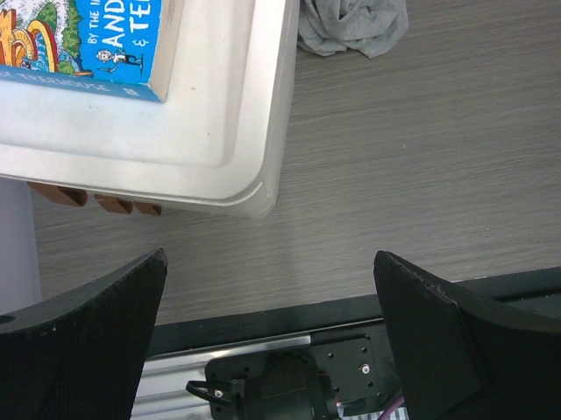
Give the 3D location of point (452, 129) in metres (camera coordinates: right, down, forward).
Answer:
(0.214, -0.103, 0.426)

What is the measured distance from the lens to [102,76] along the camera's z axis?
0.161 m

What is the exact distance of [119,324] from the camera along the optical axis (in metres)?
0.103

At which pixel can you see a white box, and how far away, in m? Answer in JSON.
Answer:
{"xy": [210, 131], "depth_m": 0.180}

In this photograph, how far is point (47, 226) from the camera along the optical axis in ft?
1.387

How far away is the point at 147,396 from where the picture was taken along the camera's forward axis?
0.409 meters

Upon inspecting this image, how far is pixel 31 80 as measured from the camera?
0.176m

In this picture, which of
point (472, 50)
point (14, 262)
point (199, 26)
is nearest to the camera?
point (199, 26)

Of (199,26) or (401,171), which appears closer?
(199,26)

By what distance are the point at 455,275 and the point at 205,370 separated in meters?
0.323

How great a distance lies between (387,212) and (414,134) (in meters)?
0.103

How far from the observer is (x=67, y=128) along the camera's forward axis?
178mm

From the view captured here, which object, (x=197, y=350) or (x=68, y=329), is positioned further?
(x=197, y=350)

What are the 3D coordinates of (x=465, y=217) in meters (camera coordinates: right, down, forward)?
(0.227, 0.007, 0.420)

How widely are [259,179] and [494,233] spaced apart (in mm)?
364

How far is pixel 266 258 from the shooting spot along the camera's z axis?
42.0 cm

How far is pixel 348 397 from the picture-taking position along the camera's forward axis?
406 millimetres

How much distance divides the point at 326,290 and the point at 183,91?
0.303 metres
